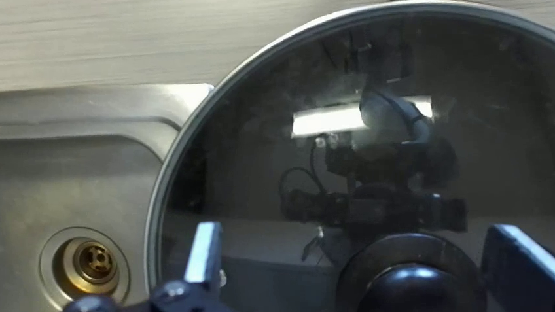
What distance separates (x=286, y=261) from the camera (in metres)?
0.22

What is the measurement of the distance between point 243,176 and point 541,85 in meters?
0.13

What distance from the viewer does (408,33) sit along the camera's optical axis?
206 mm

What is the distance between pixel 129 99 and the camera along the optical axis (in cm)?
33.7

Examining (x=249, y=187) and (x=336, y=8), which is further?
(x=336, y=8)

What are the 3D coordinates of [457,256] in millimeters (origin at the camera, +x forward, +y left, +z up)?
(188, -70, -39)

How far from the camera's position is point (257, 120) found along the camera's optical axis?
8.55 inches

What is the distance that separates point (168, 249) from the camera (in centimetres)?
22.3

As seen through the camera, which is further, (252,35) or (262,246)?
(252,35)

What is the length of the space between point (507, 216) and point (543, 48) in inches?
2.80

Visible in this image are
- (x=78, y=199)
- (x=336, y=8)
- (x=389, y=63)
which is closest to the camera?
(x=389, y=63)

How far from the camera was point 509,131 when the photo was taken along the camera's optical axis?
0.689ft

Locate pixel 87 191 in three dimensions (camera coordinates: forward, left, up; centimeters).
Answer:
(55.1, 22.2, -4.2)

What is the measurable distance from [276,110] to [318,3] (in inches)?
5.03

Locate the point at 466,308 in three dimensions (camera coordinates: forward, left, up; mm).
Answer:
(175, -69, -56)

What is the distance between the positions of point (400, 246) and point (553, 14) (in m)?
0.20

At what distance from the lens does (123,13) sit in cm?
33.1

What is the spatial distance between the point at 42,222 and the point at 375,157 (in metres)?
0.49

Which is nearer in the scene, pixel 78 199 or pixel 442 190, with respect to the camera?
pixel 442 190

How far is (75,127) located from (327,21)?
222mm

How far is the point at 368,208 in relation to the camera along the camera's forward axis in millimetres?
210

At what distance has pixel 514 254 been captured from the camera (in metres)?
0.14

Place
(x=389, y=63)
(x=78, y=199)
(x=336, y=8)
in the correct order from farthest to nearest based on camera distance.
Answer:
(x=78, y=199) → (x=336, y=8) → (x=389, y=63)
